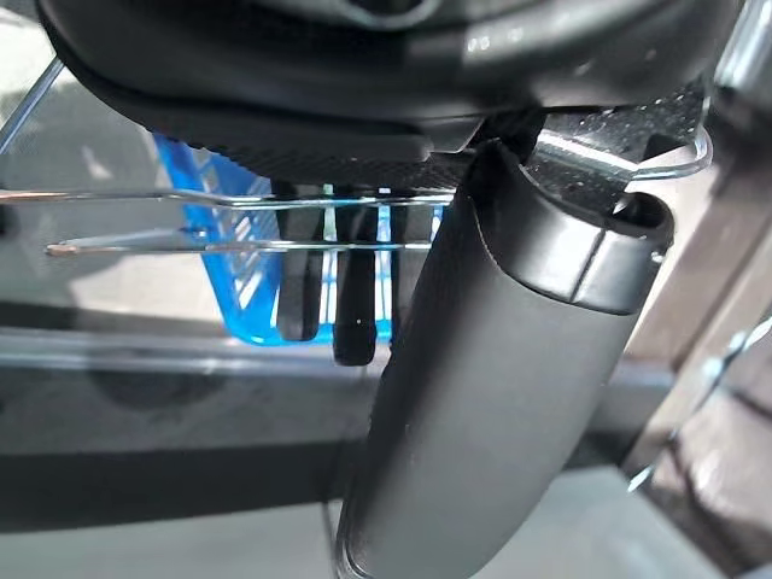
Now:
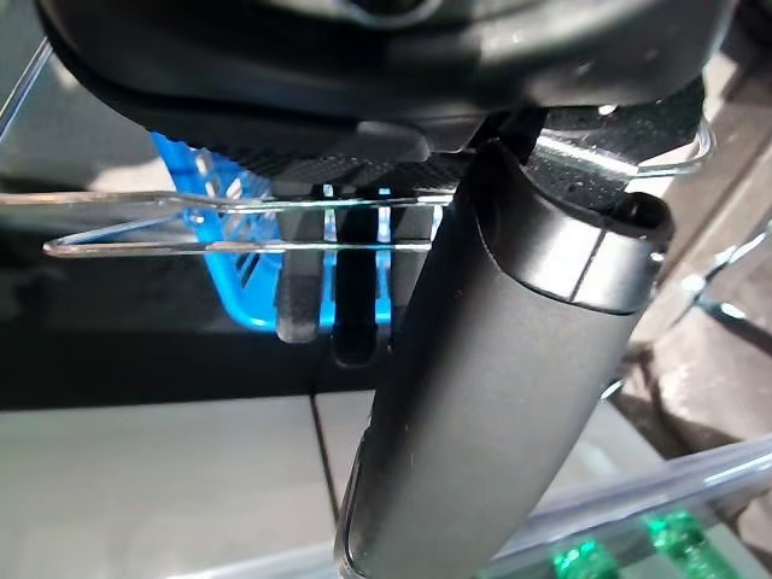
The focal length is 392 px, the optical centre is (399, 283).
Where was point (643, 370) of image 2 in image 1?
[673, 458]
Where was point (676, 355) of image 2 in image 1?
[704, 439]
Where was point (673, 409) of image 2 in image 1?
[710, 502]
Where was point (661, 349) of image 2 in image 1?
[688, 433]
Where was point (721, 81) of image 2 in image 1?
[711, 180]
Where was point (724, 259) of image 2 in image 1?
[738, 344]
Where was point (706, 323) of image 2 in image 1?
[730, 407]
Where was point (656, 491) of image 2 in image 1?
out of view
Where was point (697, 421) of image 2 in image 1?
[737, 516]
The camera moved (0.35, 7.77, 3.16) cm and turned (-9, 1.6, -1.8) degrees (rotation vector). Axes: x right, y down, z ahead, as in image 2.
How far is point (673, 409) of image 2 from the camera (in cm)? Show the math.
Same point in image 1: (710, 502)
Lens distortion: small
With the camera's turn undone = (710, 502) rotated by (9, -1.6, 1.8) degrees = (666, 432)
Parallax in y = 432 - 409 = 23 px
Pixels from centre = 432 - 283 = 149 px
Depth = (focal length × move down - pixels from centre × move ahead) / parallax = (392 × 7.77 - 149 × 3.16) / 23 = (3045.84 - 470.84) / 23 = 2575 / 23 = 112.0 cm
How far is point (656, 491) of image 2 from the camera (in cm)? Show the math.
Same point in image 1: out of view, so can't triangulate
Estimated depth ≈ 46.2 cm
